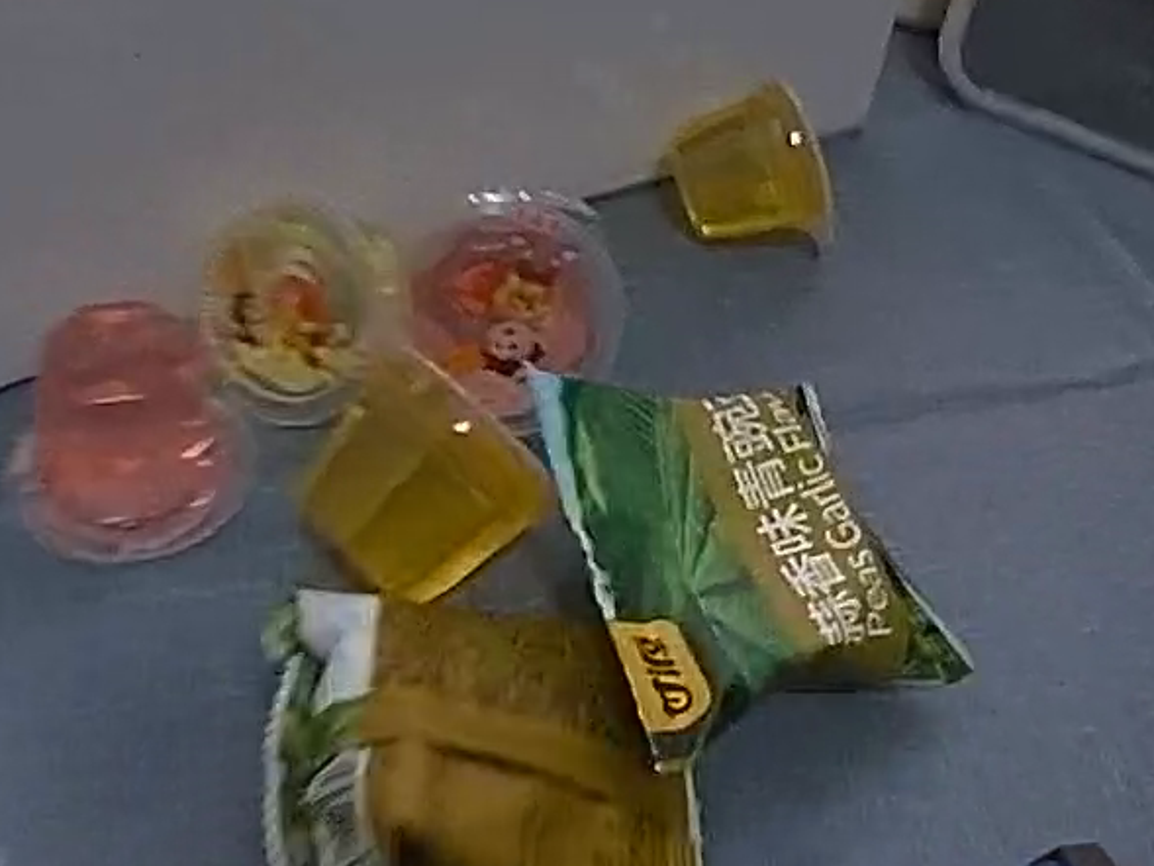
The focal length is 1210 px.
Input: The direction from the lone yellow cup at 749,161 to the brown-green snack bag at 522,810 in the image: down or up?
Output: Down
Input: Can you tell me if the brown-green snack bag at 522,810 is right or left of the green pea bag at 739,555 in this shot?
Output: Left
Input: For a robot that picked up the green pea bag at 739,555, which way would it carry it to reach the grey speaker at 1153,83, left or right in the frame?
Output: Right
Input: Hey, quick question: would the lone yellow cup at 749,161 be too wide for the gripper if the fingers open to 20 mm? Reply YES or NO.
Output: YES
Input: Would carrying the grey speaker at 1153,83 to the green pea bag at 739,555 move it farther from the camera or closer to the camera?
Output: Closer
